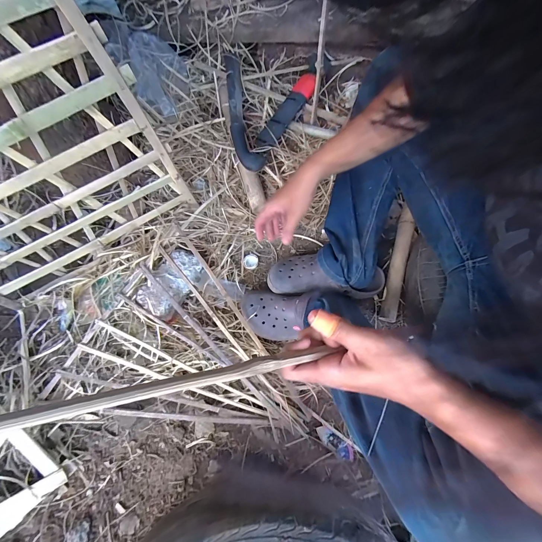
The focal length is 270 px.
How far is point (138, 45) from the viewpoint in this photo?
75.3 cm

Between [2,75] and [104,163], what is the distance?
0.263 metres

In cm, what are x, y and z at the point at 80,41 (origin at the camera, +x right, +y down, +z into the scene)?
(-27.7, -33.6, 39.4)

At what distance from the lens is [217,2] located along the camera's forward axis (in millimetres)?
783

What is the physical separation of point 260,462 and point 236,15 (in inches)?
45.75

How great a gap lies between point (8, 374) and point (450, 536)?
2.739 ft

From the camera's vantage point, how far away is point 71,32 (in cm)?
38.7

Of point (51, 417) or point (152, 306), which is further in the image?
point (152, 306)

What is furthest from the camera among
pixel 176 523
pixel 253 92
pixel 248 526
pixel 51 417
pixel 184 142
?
pixel 253 92

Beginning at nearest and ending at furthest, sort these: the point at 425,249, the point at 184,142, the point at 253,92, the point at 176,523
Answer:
the point at 176,523 < the point at 425,249 < the point at 184,142 < the point at 253,92

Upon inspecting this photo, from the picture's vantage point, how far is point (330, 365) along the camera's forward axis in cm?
23.5

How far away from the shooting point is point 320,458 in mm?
579

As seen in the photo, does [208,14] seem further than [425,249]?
Yes

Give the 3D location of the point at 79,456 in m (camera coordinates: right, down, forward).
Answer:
(-0.411, 0.397, 0.578)

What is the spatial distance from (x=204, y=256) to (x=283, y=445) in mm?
476

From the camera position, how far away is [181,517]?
1.414 feet

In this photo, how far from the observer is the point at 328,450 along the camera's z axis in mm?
586

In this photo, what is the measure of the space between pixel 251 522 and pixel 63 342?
0.567 metres

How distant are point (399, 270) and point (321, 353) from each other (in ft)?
1.695

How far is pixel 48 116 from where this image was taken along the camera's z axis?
1.421 ft

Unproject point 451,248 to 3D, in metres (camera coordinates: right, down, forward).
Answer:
(0.309, -0.039, 0.463)

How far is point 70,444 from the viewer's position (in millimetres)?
595

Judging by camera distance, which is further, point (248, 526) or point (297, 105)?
point (297, 105)
